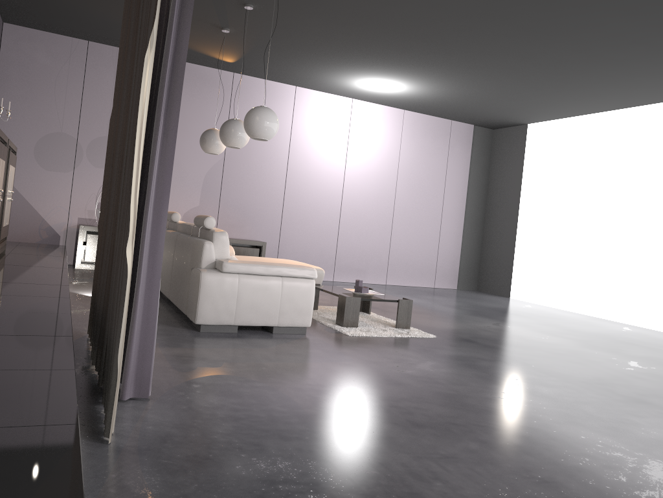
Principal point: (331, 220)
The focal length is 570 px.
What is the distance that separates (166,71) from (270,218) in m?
6.32

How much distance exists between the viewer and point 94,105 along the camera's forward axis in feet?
25.3

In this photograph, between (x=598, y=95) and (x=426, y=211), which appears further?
(x=426, y=211)

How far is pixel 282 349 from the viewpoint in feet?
12.9

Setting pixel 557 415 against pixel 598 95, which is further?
pixel 598 95

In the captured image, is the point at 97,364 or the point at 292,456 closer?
the point at 292,456

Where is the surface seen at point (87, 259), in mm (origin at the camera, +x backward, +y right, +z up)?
(-7360, -3137, -492)

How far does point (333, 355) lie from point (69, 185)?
5.26m

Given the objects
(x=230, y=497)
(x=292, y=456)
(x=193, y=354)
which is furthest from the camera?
(x=193, y=354)

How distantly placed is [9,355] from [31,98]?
20.9ft

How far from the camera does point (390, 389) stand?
3226 mm

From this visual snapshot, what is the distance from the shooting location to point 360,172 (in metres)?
9.48

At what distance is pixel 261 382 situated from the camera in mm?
3092

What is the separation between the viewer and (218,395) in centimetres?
279

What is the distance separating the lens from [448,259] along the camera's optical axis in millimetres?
10289

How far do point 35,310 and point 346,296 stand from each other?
2.71m

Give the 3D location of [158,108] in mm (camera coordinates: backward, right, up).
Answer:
(-2561, -773, 499)

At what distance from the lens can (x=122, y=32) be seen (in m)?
3.73

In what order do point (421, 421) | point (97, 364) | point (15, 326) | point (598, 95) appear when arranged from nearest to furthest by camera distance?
point (15, 326) → point (421, 421) → point (97, 364) → point (598, 95)

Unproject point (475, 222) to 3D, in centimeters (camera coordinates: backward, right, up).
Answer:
(-1055, 265, -4)

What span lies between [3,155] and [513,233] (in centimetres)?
781

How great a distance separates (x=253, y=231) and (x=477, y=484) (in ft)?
22.7

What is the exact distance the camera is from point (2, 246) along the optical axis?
19.4 ft
